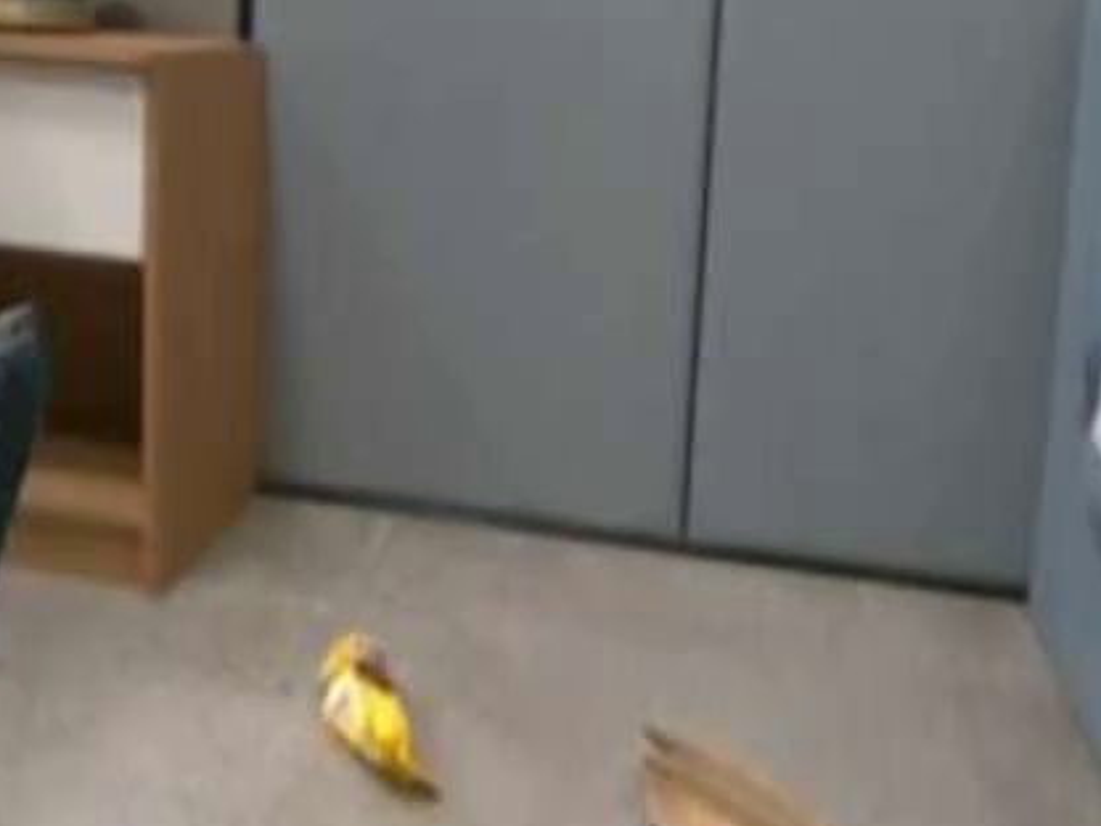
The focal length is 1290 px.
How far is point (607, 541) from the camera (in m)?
1.501
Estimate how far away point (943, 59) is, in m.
1.361
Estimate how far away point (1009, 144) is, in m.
1.359
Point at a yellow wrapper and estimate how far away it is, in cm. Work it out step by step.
Location: (371, 708)
Endpoints: (331, 645), (405, 792)
Size in the image = √((405 - 331)² + (792 - 645)²) = 165 px
Real size ≈ 12.8 cm
Distance = focal length · real size / size in the image = 1290 · 12.8 / 165 = 100.1 cm
